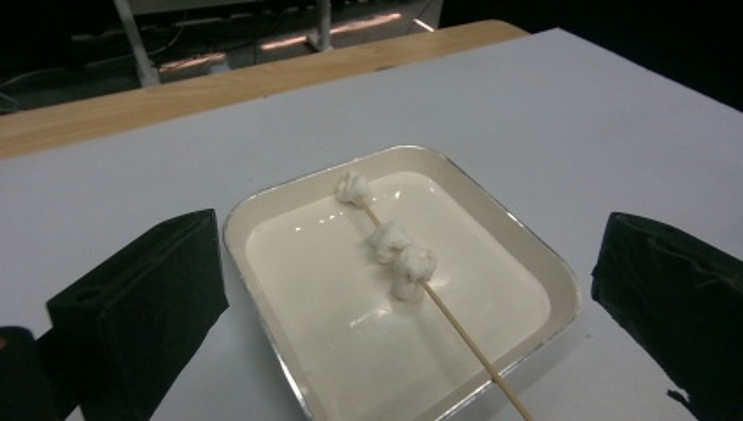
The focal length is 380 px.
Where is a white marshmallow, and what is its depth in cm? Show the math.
Position in the image: (351, 190)
Edges: (339, 184), (370, 192)
Apparent size = sqrt((370 - 339)^2 + (192 - 184)^2) = 32 px
Real size ≈ 2.1 cm
Distance = focal length * real size / apparent size = 380 * 2.1 / 32 = 24.9 cm
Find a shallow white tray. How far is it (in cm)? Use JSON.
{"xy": [381, 363], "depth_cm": 17.7}
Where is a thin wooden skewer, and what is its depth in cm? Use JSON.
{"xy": [496, 378], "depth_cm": 16.4}
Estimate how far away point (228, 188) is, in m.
0.25
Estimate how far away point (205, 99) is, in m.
0.36
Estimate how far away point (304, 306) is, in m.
0.19
